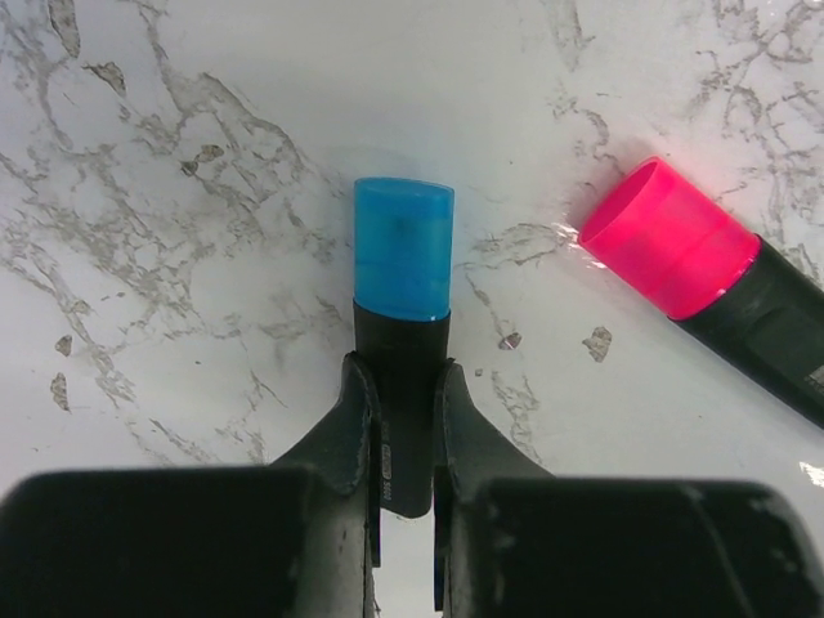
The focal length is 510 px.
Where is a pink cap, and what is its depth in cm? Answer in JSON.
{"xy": [657, 231], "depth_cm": 11.3}
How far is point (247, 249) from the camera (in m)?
0.146
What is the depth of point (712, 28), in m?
0.109
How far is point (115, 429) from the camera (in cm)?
18.3
